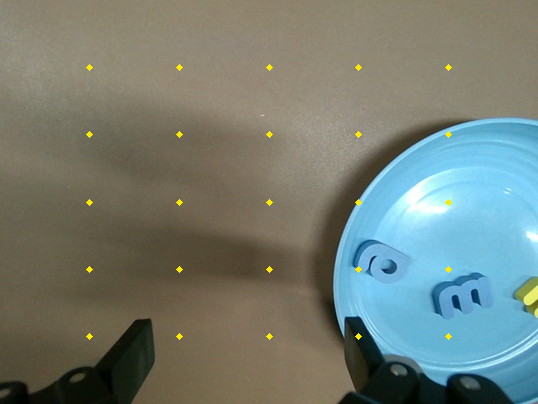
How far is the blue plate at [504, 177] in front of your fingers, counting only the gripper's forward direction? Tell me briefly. Roughly 5.4 cm ahead of the tips.
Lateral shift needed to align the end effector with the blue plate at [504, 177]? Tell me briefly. Should be 16.5 cm right.
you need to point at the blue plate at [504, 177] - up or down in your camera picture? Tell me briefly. Up from the camera's view.
